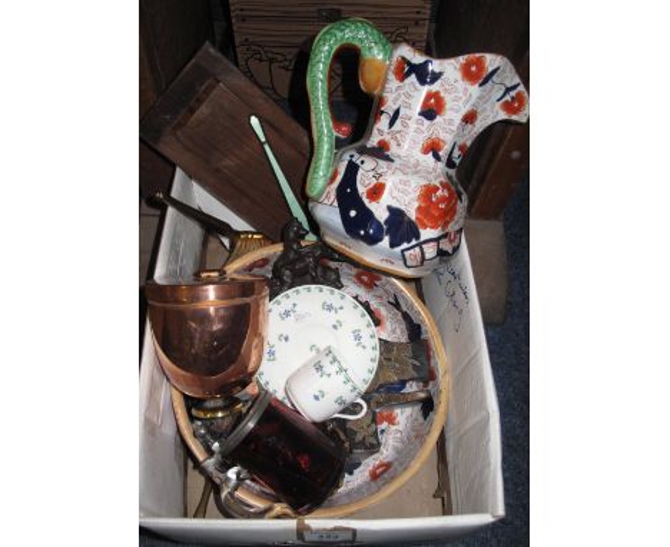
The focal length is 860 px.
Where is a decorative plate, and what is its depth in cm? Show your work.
Pixel: (314, 334)
Edge pixels: (265, 345), (374, 325)
Apparent span = √((374 − 265)² + (345 − 325)²) = 111 px
True span ≈ 13.6 cm
Depth = focal length × true span ÷ apparent span = 860 × 13.6 ÷ 111 = 105.4 cm
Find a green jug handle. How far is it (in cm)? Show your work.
Pixel: (319, 86)
Edge pixels: (307, 194), (361, 19)
Apparent span = √((361 − 307)² + (194 − 19)²) = 183 px
True span ≈ 19.7 cm
Depth = focal length × true span ÷ apparent span = 860 × 19.7 ÷ 183 = 92.6 cm
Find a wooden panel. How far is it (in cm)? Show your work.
Pixel: (229, 139)
Edge pixels: (176, 78), (289, 216)
Apparent span = √((289 − 176)² + (216 − 78)²) = 178 px
True span ≈ 23.5 cm
Depth = focal length × true span ÷ apparent span = 860 × 23.5 ÷ 178 = 113.5 cm
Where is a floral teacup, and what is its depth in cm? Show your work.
Pixel: (325, 387)
Edge pixels: (287, 380), (367, 405)
Apparent span = √((367 − 287)² + (405 − 380)²) = 84 px
True span ≈ 9.6 cm
Depth = focal length × true span ÷ apparent span = 860 × 9.6 ÷ 84 = 98.3 cm
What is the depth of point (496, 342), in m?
1.451
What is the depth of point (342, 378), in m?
0.987
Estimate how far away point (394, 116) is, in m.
0.945
